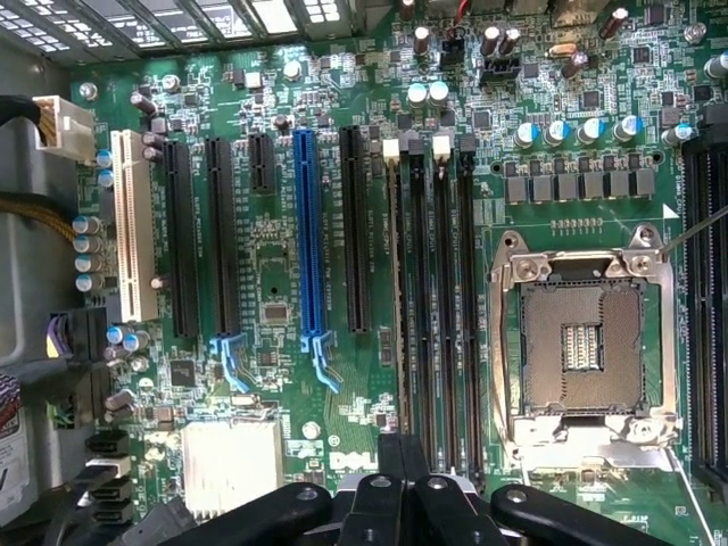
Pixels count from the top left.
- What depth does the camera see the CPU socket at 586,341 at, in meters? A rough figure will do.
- Roughly 0.19 m
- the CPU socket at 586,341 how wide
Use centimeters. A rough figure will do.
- Roughly 8 cm
